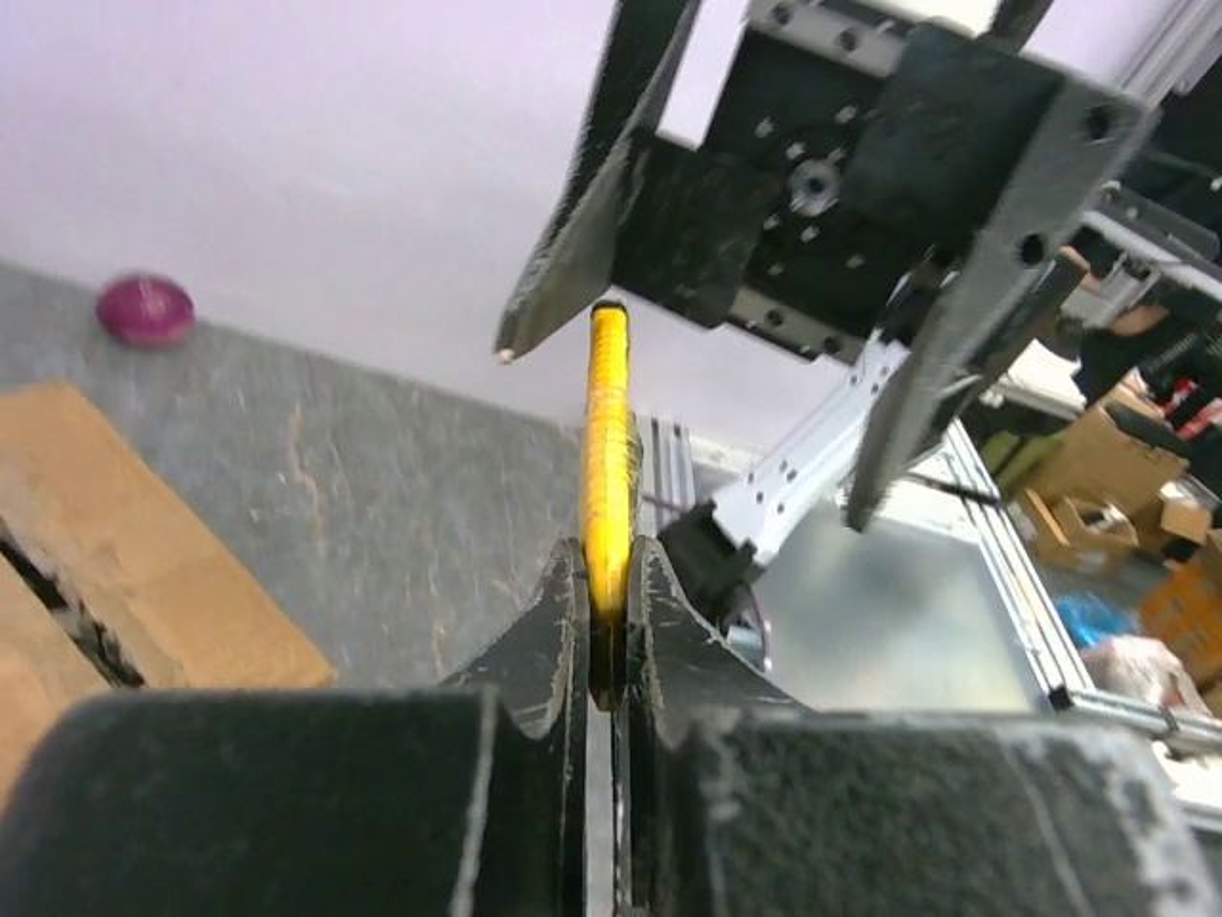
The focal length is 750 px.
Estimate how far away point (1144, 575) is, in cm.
263.4
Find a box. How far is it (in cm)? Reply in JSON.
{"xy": [1054, 530], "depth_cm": 255.2}
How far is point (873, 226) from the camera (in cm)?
22.0
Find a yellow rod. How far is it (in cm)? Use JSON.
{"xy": [608, 514], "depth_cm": 14.1}
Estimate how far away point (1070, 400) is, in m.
1.387
